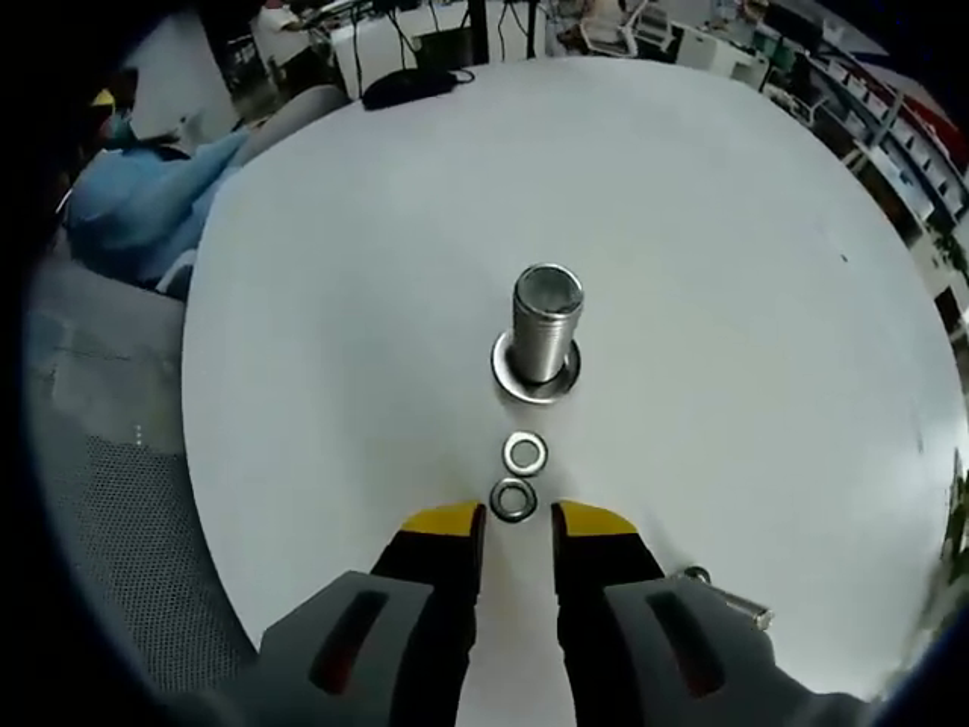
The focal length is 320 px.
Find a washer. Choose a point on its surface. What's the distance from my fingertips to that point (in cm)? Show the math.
Where the fingertips would meet: pixel (534, 494), depth ~ 12.8 cm
Washer: pixel (523, 438), depth ~ 13.0 cm
Forward = object depth - fingertip depth = 13.0 - 12.8 = 0.2 cm
Right of the fingertips ~ -0.5 cm
Down from the fingertips ~ -2.5 cm
Distance = sqrt(forward**2 + right**2 + down**2) = sqrt(0.2**2 + (-0.5)**2 + (-2.5)**2) = 2.6 cm
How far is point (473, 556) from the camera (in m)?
0.075
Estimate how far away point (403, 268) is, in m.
0.163
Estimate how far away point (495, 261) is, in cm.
16.3
